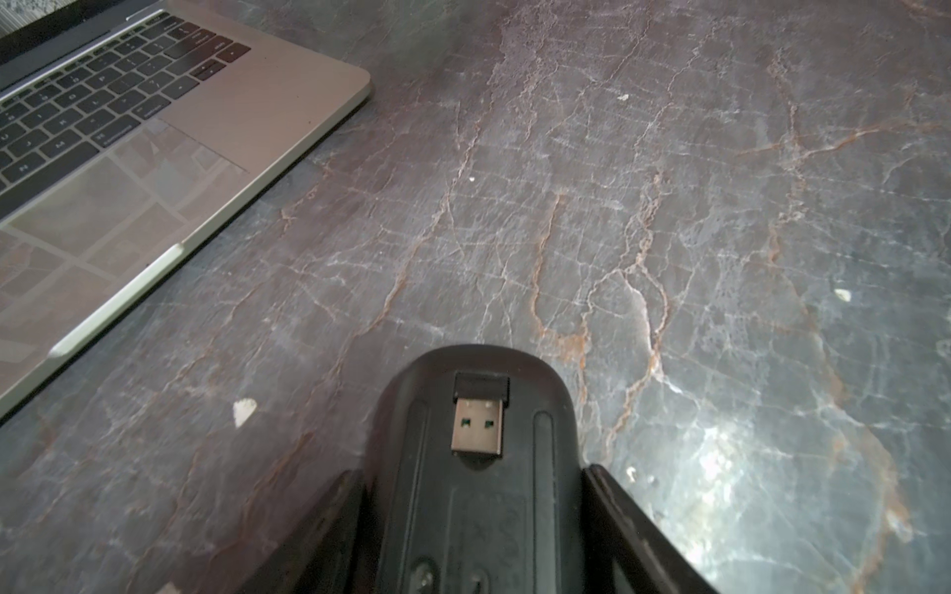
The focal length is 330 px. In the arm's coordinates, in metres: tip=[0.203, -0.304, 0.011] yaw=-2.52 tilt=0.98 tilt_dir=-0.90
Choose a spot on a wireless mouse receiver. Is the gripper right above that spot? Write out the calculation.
Wireless mouse receiver: pixel (477, 421)
Spot straight below the gripper: (472, 482)
Error right in the image ≈ 0.002 m
Error up in the image ≈ 0.012 m
Image right, in the arm's axes = (cos(yaw), sin(yaw)) = (cos(-2.52), sin(-2.52)) = (-0.813, -0.582)
Image up, in the arm's axes = (-sin(yaw), cos(yaw)) = (0.582, -0.813)
Move = error right × image right + error up × image up = 0.002 × (-0.813, -0.582) + 0.012 × (0.582, -0.813) = (0.005, -0.011) m
Goal = tip + move = (0.203, -0.304) + (0.005, -0.011) = (0.208, -0.315) m
Length of the move = √(0.005² + (-0.011)²) = 0.012 m
Lined up (within 0.02 m)? 0.012 < 0.02, so yes
